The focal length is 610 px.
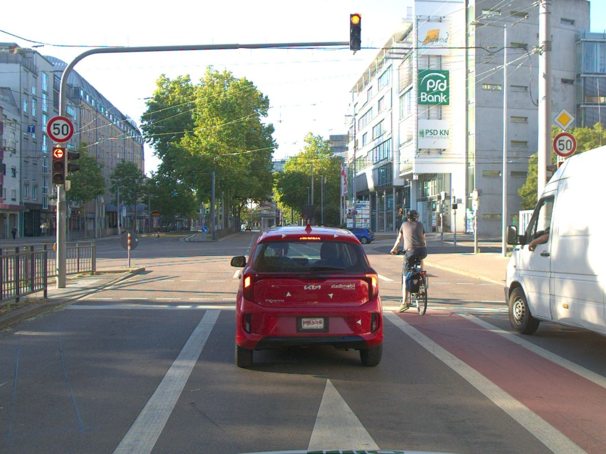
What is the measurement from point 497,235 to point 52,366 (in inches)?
2405

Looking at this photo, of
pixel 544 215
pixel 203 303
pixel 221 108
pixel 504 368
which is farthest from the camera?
pixel 221 108

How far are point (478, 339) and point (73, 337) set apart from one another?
5.48 meters

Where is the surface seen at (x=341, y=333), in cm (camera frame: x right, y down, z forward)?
(39, 105, 630)

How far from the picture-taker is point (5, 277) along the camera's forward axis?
1032 cm

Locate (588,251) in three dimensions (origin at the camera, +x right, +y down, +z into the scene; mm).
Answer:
(3400, 280, 7178)

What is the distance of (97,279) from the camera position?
1647 centimetres

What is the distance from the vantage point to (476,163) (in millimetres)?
63019

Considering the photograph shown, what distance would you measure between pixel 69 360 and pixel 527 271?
632cm

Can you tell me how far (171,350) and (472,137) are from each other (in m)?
62.1

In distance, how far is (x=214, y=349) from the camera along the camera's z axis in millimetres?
7578

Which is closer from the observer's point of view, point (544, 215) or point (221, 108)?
point (544, 215)

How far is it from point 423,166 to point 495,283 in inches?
2040

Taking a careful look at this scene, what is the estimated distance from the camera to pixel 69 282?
16.0 m

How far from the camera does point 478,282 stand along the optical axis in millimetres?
17191

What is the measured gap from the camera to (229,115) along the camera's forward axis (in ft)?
216

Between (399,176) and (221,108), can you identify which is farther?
(399,176)

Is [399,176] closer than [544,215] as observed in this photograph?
No

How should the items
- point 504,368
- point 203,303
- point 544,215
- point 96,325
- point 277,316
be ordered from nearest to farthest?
point 277,316 → point 504,368 → point 544,215 → point 96,325 → point 203,303

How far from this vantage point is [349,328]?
6.32 m

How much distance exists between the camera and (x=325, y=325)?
20.6 ft

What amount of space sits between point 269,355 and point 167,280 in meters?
10.7

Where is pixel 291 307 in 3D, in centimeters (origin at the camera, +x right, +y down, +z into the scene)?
(-12, 79, 631)
